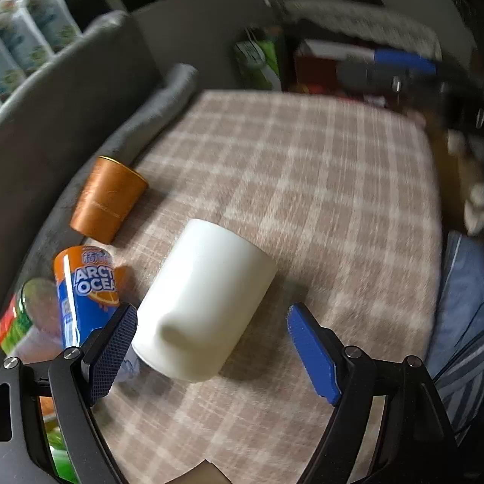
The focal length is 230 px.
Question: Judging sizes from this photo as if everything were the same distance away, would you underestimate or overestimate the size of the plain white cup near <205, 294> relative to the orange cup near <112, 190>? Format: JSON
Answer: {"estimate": "overestimate"}

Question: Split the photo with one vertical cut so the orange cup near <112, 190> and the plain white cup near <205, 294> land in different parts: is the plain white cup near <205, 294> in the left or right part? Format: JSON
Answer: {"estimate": "right"}

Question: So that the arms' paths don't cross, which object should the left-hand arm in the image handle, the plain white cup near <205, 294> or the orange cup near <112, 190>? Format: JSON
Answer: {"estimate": "the orange cup"}

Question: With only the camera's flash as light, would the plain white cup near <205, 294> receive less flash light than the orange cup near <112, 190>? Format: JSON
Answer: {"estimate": "no"}

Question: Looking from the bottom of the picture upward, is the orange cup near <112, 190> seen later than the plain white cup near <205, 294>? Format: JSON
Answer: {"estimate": "yes"}

